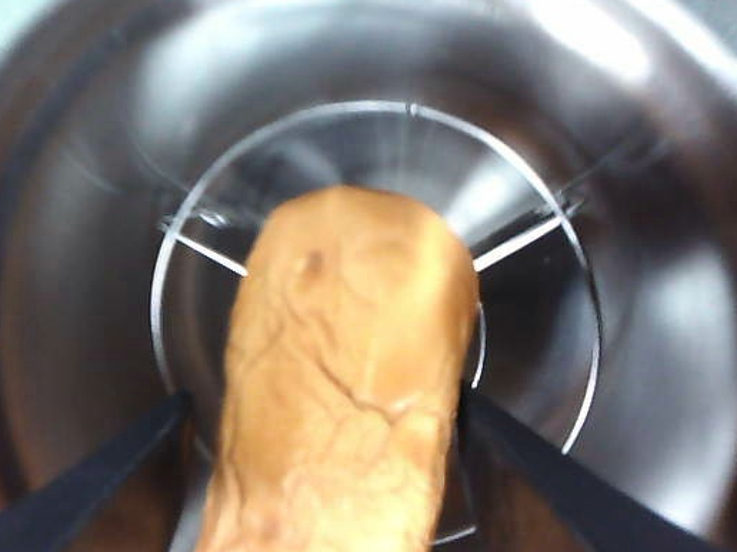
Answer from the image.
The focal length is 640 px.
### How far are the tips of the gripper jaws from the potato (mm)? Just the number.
19

